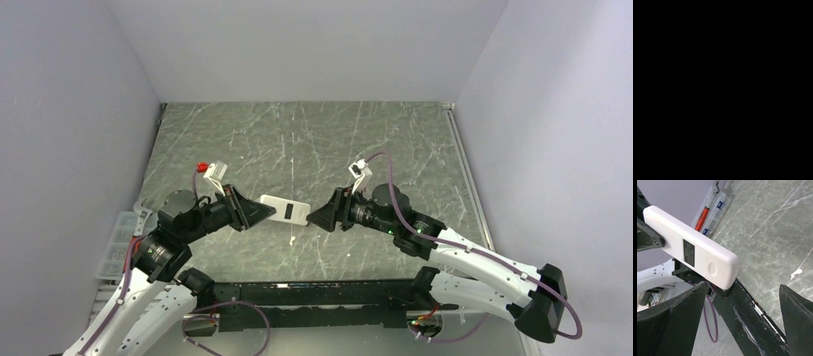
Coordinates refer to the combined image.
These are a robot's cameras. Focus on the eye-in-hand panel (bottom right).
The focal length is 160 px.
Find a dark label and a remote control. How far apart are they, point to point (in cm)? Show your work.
Dark label: pixel (688, 252), depth: about 18.6 cm
Remote control: pixel (714, 262), depth: about 17.3 cm
Offset in the image plane: about 3.5 cm
Depth offset = 18.6 - 17.3 = 1.3 cm
Distance = sqrt(offset in the image plane^2 + depth offset^2) = sqrt(3.5^2 + 1.3^2) = 3.7 cm
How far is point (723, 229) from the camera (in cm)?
60.1
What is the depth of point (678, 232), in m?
0.175
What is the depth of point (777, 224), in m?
0.423
